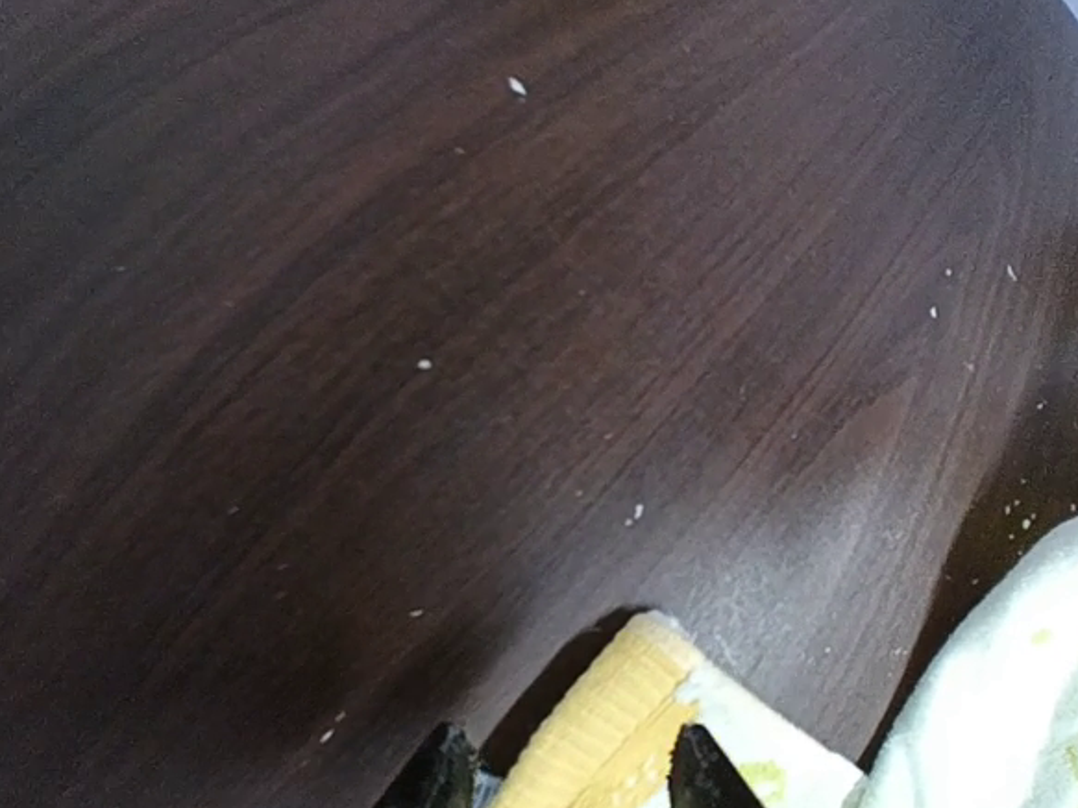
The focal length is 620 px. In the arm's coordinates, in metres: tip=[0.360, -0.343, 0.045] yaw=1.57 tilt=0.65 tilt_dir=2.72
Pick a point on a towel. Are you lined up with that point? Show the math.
Towel: pixel (997, 760)
Going straight down, the gripper lands at: (520, 698)
Offset right in the image ≈ 0.172 m
Offset up in the image ≈ -0.052 m
Image right, in the arm's axes = (cos(yaw), sin(yaw)) = (cos(1.57), sin(1.57)) = (0.001, 1.000)
Image up, in the arm's axes = (-sin(yaw), cos(yaw)) = (-1.000, 0.001)
Move = offset right × image right + offset up × image up = 0.172 × (0.001, 1.000) + (-0.052) × (-1.000, 0.001) = (0.052, 0.172) m
Goal = tip + move = (0.360, -0.343) + (0.052, 0.172) = (0.412, -0.171) m
Length of the move = √(0.052² + 0.172²) = 0.180 m
Lined up (within 0.02 m)? 0.180 ≥ 0.02, so no
